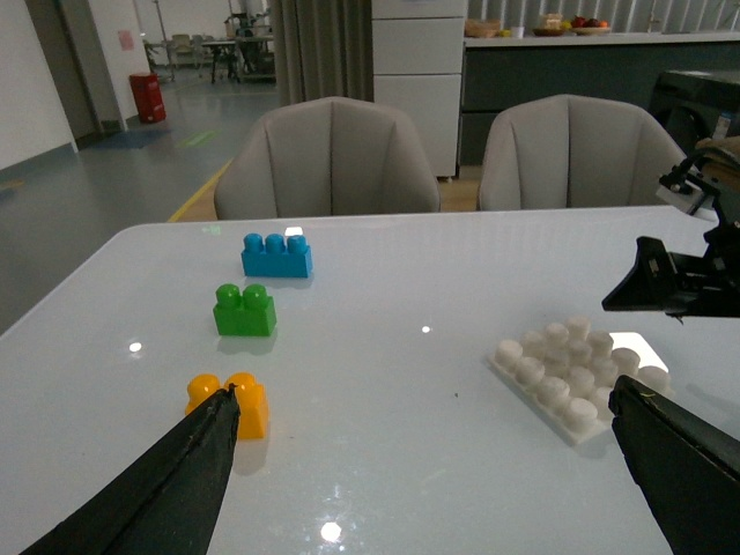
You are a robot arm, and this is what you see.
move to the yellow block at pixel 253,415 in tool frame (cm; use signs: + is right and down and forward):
-11, 23, 21
